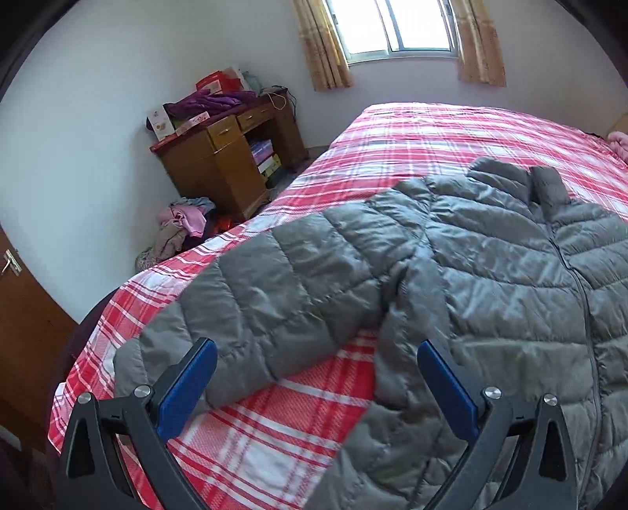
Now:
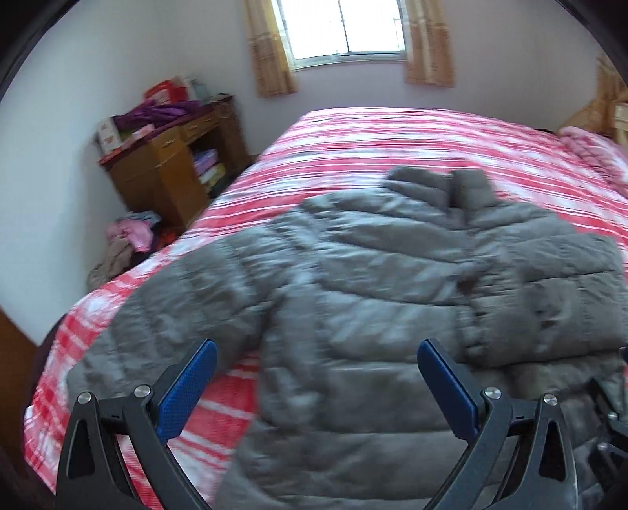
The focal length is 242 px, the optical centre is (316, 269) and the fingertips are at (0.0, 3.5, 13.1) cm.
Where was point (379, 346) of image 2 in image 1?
[504, 321]
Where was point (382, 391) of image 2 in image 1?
[511, 366]
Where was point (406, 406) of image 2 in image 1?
[531, 380]
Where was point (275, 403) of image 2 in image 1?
[404, 383]
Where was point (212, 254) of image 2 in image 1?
[308, 227]
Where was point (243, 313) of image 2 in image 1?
[360, 287]
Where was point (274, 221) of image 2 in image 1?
[370, 200]
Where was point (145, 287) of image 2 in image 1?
[224, 259]
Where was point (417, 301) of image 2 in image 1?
[523, 283]
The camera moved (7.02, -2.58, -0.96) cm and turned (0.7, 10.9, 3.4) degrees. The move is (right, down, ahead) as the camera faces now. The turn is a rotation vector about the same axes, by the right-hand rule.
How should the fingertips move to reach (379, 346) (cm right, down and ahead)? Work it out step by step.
Same point in image 1: (504, 321)
Lens distortion: too large to triangulate
Estimated depth ≈ 18.4 cm
Right of the camera ≈ 5.1 cm
Down from the camera ≈ 6.2 cm
From the fingertips = (right, down, depth) - fingertips = (5.1, 6.2, 18.4) - (0.0, 3.5, 13.1) = (5.1, 2.7, 5.3) cm
Between the fingers? no
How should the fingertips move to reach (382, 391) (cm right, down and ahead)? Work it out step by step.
Same point in image 1: (511, 366)
Lens distortion: too large to triangulate
Estimated depth ≈ 15.8 cm
Right of the camera ≈ 4.9 cm
Down from the camera ≈ 9.1 cm
From the fingertips = (right, down, depth) - fingertips = (4.9, 9.1, 15.8) - (0.0, 3.5, 13.1) = (4.9, 5.6, 2.7) cm
Between the fingers? no
